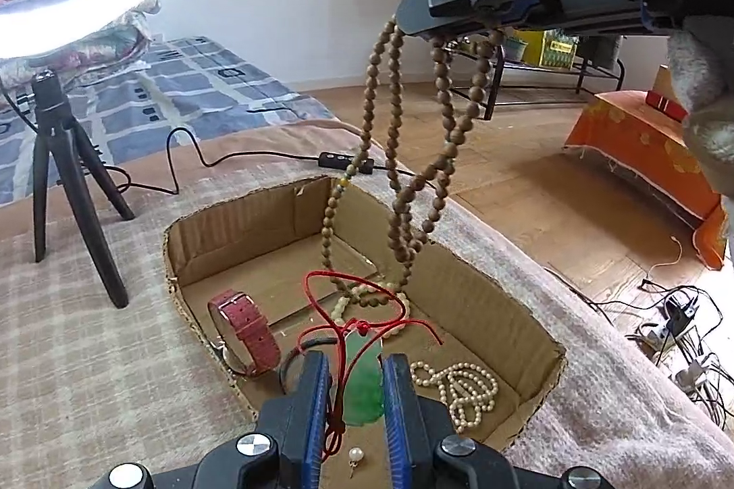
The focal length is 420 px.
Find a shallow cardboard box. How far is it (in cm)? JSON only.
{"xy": [255, 243], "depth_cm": 35.6}
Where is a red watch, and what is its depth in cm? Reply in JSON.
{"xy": [233, 310], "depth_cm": 23.8}
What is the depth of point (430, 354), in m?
0.294
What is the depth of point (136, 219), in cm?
40.3
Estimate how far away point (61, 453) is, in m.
0.202
